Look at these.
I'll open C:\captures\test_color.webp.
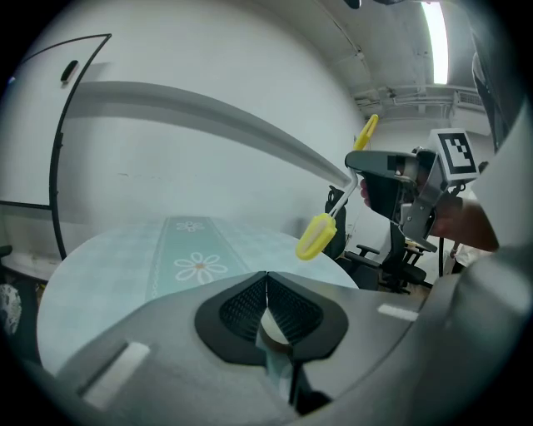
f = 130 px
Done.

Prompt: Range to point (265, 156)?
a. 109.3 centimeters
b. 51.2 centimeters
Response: a. 109.3 centimeters

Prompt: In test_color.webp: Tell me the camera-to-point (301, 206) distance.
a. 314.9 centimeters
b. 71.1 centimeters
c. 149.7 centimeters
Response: c. 149.7 centimeters

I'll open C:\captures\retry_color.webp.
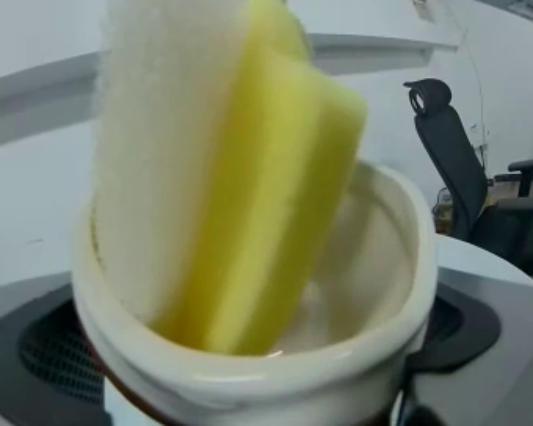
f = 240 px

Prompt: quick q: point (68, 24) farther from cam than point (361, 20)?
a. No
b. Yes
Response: a. No

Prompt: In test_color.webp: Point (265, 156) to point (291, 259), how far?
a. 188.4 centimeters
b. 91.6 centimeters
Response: b. 91.6 centimeters

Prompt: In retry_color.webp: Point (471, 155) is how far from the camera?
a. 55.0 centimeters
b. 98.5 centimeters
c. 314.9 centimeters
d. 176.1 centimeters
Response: b. 98.5 centimeters

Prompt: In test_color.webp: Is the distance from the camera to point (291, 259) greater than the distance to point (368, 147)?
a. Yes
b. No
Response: b. No

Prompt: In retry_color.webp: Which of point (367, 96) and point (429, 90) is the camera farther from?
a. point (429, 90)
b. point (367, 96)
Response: b. point (367, 96)

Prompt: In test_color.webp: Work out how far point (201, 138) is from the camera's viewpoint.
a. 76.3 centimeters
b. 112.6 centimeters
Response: a. 76.3 centimeters

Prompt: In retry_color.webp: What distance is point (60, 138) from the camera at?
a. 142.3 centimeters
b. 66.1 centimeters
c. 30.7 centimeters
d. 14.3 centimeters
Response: b. 66.1 centimeters

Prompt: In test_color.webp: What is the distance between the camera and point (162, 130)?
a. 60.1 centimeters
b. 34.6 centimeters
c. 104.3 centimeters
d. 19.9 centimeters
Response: a. 60.1 centimeters

